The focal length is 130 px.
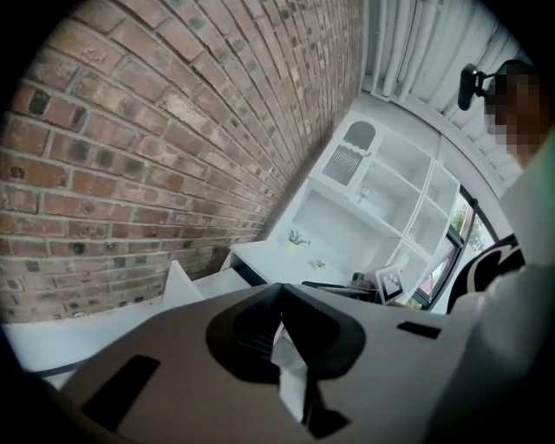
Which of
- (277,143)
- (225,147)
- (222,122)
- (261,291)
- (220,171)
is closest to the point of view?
(261,291)

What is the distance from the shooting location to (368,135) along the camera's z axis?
2.273 ft

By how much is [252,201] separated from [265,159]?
9.23 inches

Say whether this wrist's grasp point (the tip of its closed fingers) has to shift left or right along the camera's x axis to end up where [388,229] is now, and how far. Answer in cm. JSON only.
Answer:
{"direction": "right", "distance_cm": 65.1}

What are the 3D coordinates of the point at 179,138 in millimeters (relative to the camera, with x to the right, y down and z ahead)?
(-249, -209, 249)

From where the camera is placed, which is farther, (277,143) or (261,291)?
(277,143)

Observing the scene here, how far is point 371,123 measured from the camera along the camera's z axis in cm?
67.5

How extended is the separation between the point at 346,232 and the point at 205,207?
944 millimetres

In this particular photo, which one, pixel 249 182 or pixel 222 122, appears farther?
pixel 249 182

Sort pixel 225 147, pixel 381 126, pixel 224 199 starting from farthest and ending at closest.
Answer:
pixel 381 126 > pixel 224 199 > pixel 225 147

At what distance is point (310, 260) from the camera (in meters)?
0.997

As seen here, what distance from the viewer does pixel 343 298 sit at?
76 mm

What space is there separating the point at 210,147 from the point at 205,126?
67 mm

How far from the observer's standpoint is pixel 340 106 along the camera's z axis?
33.06 inches

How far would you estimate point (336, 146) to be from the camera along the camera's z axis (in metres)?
0.753

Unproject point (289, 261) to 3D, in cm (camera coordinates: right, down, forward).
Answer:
(6.1, 24.8, 78.6)

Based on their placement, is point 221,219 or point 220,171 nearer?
point 220,171

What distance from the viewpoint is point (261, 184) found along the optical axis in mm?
680

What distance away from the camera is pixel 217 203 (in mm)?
497

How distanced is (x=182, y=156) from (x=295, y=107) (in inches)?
21.16

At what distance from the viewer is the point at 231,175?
0.478 m

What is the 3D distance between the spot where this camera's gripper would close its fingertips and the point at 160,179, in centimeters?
39.2

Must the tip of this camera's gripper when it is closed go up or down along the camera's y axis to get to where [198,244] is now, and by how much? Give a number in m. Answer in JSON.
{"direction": "down", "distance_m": 0.049}

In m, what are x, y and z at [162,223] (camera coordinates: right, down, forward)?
(-0.368, 0.006, 0.333)

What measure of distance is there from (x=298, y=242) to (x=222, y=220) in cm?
57.7

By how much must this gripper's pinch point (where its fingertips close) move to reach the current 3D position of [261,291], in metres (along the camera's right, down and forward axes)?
(-0.021, -0.002, -0.021)

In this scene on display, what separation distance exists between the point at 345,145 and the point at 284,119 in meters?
0.469
